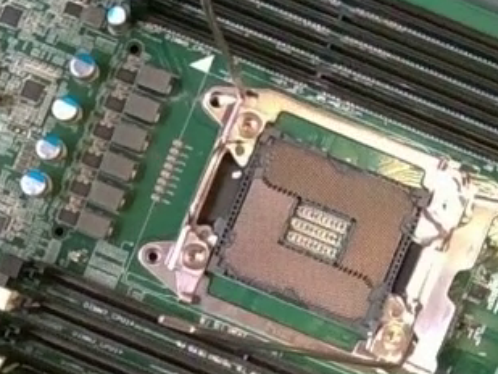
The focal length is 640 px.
Operator: How far away from the viewer does the CPU socket seen at 323,223 sit? Reply in plain English.
Robot: Its depth is about 211 millimeters.
Operator: What's the actual width across the CPU socket seen at 323,223? Reply in plain English.
Robot: Roughly 58 millimeters.
